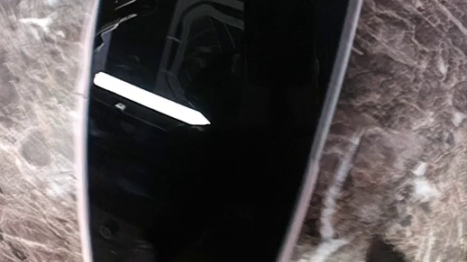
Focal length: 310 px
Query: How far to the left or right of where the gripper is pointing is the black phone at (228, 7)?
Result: Left 10 millimeters
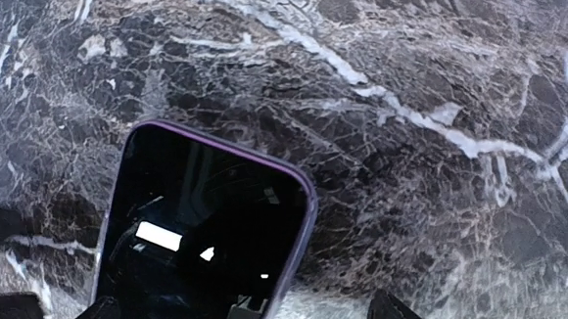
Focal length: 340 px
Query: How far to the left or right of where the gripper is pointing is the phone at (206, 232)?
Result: Left 15 millimeters
